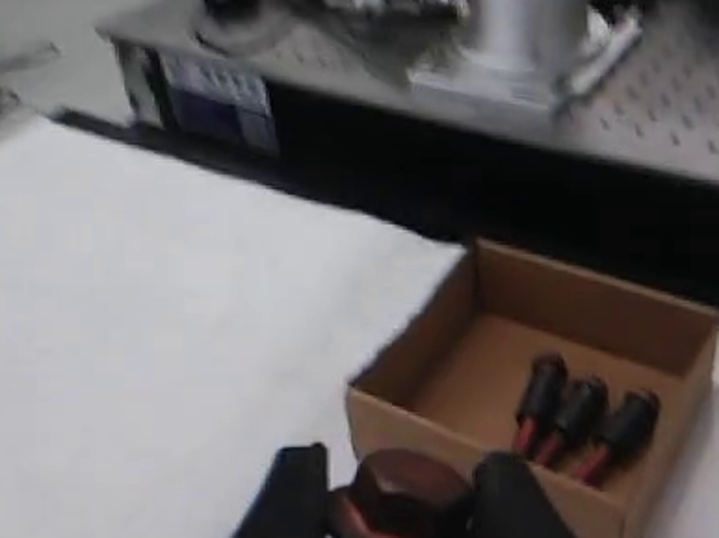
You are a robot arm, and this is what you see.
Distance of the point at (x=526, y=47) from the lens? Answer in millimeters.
approx. 694 millimeters
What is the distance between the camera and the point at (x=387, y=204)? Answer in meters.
approx. 0.753 meters
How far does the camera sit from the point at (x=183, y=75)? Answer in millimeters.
approx. 846 millimeters
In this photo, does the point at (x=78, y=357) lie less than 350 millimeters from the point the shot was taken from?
no
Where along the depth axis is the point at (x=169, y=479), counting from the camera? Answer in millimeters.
approx. 511 millimeters
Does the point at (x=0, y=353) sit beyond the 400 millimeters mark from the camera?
yes
